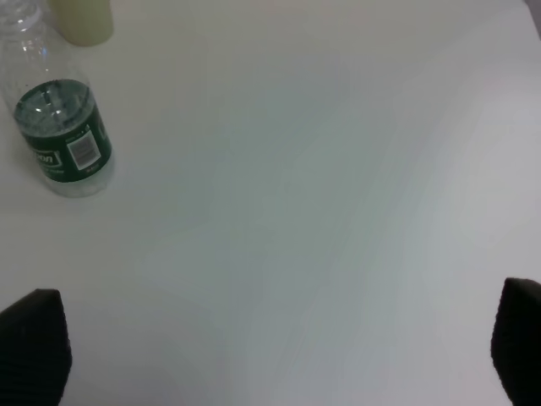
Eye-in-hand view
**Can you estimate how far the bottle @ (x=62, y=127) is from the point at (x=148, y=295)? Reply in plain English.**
As the crow flies, the point at (x=148, y=295) to the bottle @ (x=62, y=127) is 5.3 in.

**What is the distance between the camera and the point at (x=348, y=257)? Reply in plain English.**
In this image, the depth of the point at (x=348, y=257) is roughly 15.6 in.

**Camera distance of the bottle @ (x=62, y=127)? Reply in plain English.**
In this image, the depth of the bottle @ (x=62, y=127) is roughly 14.5 in.

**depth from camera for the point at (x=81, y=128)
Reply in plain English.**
Measured from the camera, the point at (x=81, y=128) is 15.0 in away.

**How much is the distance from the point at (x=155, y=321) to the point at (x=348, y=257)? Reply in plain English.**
The real-world distance between the point at (x=155, y=321) and the point at (x=348, y=257) is approximately 6.0 in.

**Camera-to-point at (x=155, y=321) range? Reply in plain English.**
The point at (x=155, y=321) sits 14.1 in from the camera.

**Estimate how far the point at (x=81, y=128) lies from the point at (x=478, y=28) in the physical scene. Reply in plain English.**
As the crow flies, the point at (x=478, y=28) to the point at (x=81, y=128) is 17.8 in.

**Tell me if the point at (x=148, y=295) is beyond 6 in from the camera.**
yes

